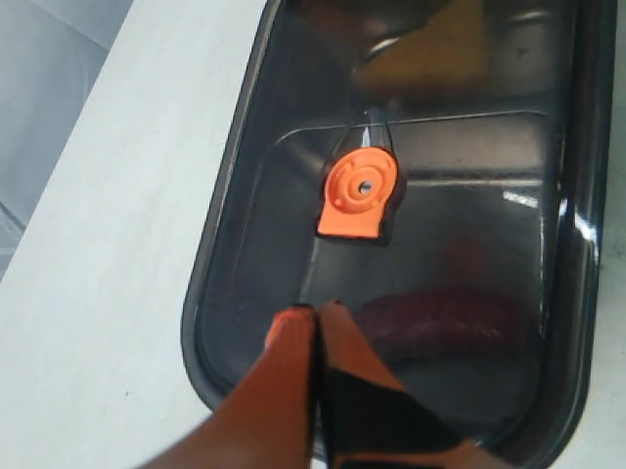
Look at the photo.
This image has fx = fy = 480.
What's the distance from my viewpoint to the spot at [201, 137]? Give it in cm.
~34.5 centimeters
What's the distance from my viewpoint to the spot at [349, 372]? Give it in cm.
~8.4 centimeters
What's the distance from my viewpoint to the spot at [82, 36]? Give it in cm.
~52.7 centimeters
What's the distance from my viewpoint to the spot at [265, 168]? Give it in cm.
~23.5 centimeters
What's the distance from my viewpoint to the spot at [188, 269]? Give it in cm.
~30.7 centimeters
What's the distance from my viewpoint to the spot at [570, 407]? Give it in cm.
~12.7 centimeters
